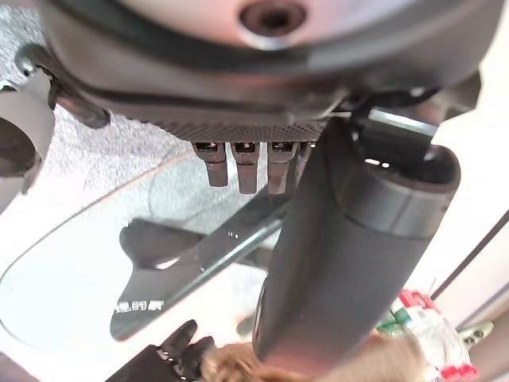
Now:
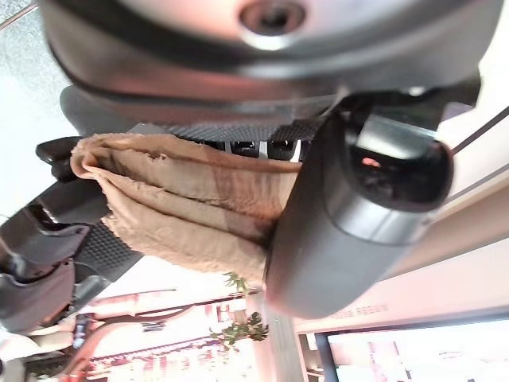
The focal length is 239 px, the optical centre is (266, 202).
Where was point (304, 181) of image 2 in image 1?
on the gripper
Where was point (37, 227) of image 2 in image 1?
out of view
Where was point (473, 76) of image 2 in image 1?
on the gripper
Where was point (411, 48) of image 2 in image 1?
on the gripper
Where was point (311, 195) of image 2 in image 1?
on the gripper
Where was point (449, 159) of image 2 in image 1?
on the gripper
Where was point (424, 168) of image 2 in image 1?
on the gripper
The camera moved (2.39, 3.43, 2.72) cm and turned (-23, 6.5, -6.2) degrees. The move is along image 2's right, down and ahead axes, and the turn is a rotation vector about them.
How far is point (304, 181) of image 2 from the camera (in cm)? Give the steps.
In image 1: it moves with the camera, so can't triangulate
Estimated depth: about 6.7 cm
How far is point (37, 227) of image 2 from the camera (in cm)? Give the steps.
In image 1: out of view, so can't triangulate
Estimated depth: about 11.8 cm
